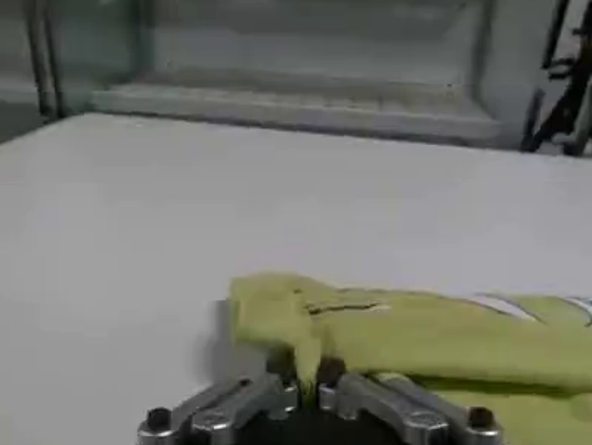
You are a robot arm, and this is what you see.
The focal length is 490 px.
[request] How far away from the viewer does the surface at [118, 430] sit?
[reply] 187 millimetres
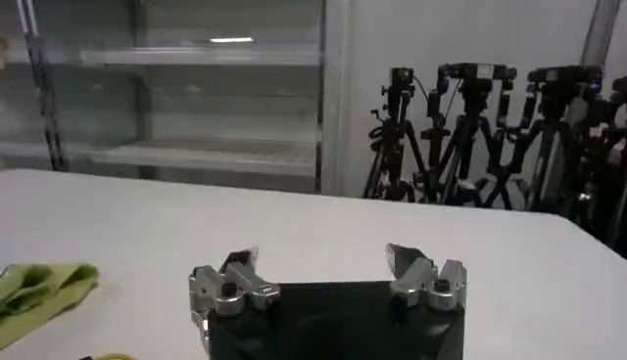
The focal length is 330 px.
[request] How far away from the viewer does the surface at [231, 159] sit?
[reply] 1169 millimetres
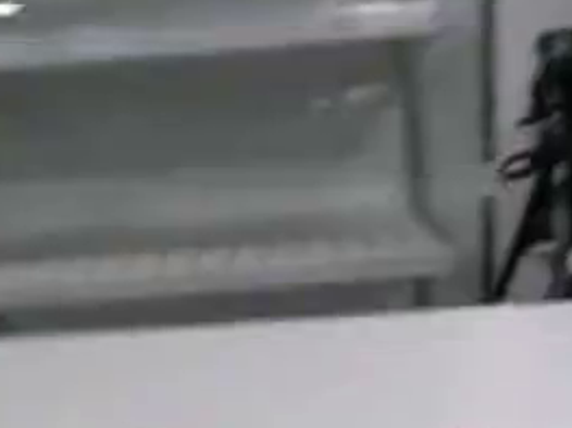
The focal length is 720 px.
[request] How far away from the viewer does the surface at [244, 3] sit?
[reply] 1437 millimetres
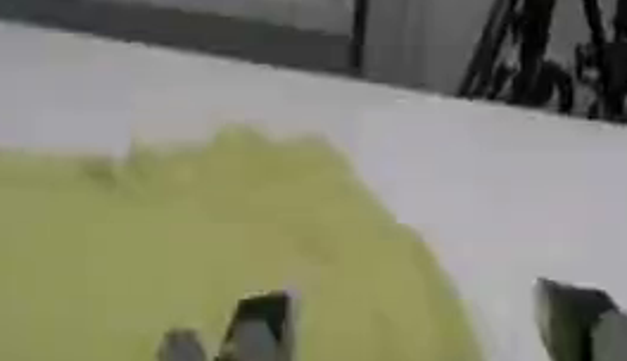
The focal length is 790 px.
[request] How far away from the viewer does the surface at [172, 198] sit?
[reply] 487 millimetres
